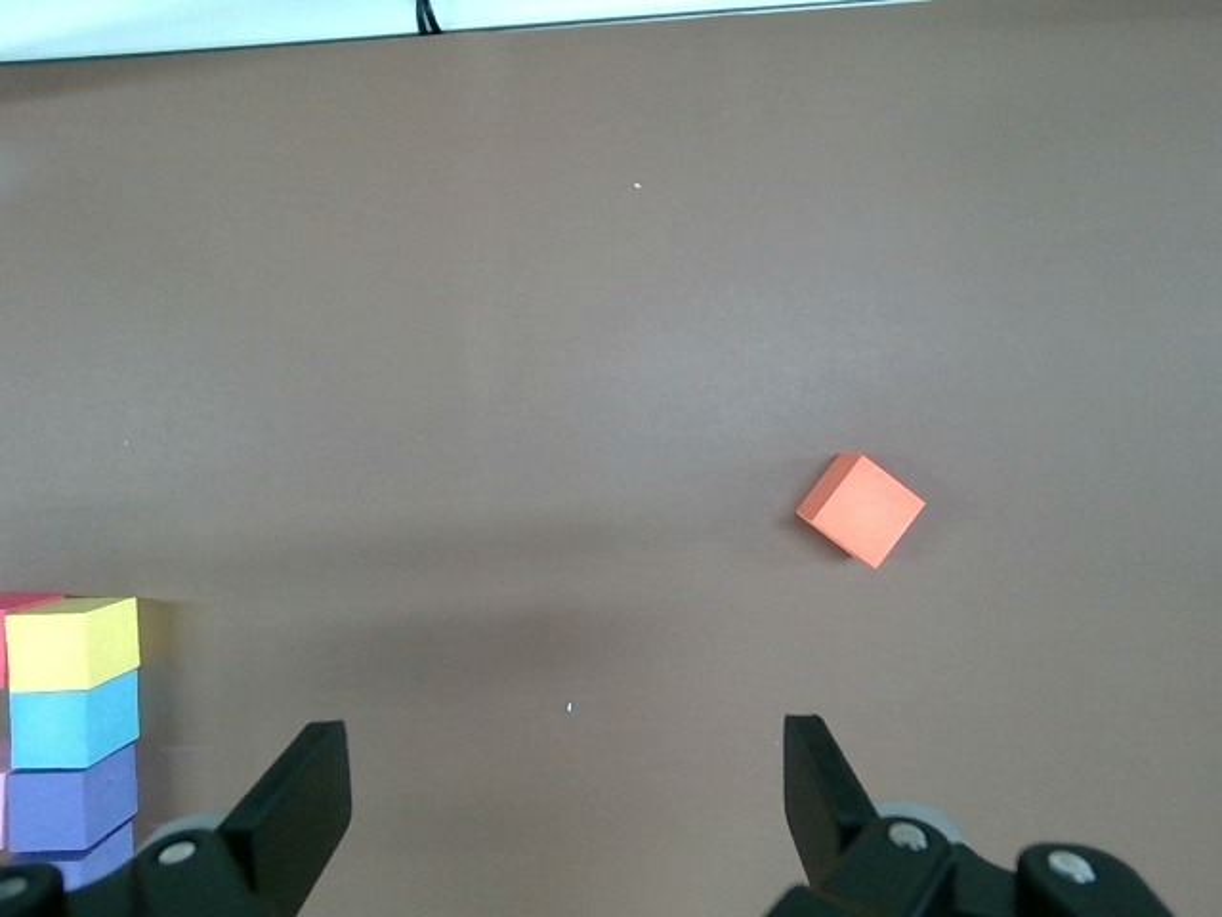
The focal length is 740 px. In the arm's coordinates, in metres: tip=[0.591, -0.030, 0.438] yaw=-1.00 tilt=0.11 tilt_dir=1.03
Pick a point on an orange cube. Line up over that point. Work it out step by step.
Orange cube: pixel (860, 505)
Where the gripper would land: (625, 527)
Offset right in the image ≈ 0.172 m
Offset up in the image ≈ 0.020 m
Image right, in the arm's axes = (cos(yaw), sin(yaw)) = (cos(-1.00), sin(-1.00)) = (0.540, -0.841)
Image up, in the arm's axes = (-sin(yaw), cos(yaw)) = (0.841, 0.540)
Move = offset right · image right + offset up · image up = 0.172 · (0.540, -0.841) + 0.020 · (0.841, 0.540) = (0.110, -0.134) m
Target = tip + move = (0.591, -0.030) + (0.110, -0.134) = (0.701, -0.164) m
Length of the move = √(0.110² + (-0.134)²) = 0.173 m
Lined up before the move (within 0.02 m)? 0.173 ≥ 0.02, so no
